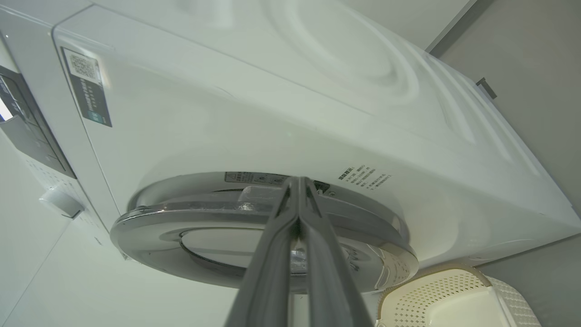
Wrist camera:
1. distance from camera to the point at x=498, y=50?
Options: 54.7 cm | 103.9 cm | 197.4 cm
54.7 cm
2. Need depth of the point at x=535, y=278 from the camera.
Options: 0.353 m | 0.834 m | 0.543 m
0.353 m
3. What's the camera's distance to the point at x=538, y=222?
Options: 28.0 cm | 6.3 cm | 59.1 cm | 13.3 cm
28.0 cm
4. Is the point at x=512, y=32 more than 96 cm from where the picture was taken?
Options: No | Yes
No
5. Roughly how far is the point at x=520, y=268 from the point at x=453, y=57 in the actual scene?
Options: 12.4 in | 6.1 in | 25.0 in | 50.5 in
25.0 in
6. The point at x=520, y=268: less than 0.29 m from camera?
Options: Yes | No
No
